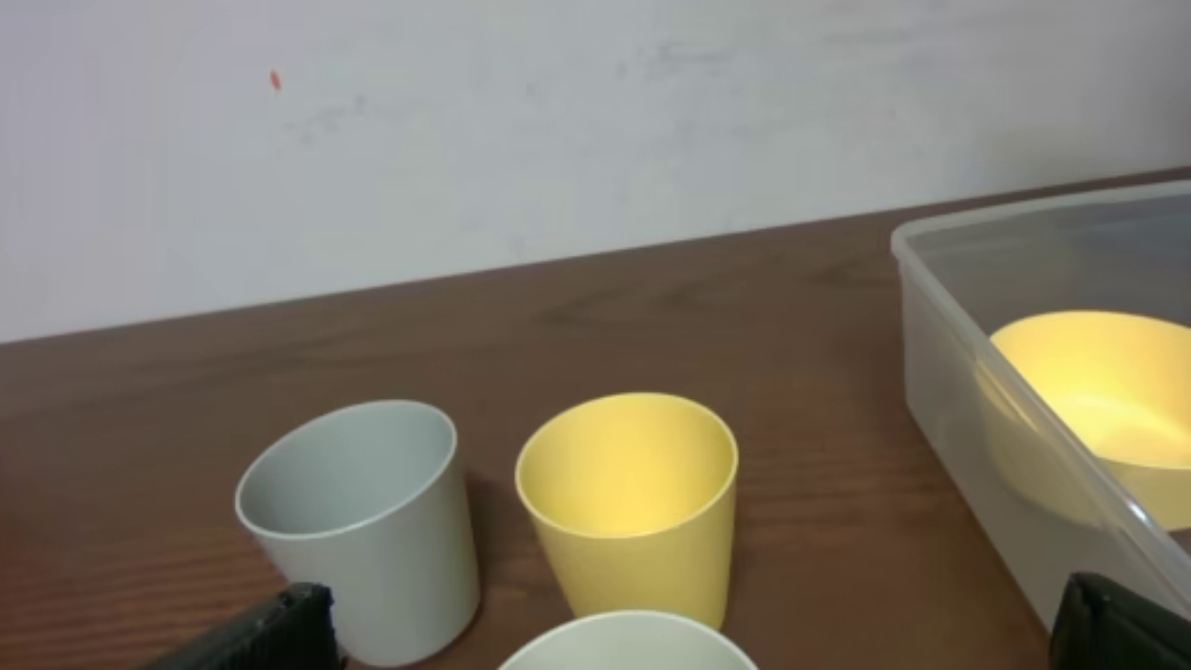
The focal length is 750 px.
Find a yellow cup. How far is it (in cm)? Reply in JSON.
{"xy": [624, 470], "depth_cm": 30.0}
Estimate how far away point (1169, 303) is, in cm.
38.3
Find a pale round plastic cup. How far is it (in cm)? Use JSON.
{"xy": [405, 590], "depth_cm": 26.6}
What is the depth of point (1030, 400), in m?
0.251
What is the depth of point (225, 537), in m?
0.365
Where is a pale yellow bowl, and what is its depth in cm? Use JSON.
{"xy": [1178, 410], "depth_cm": 34.3}
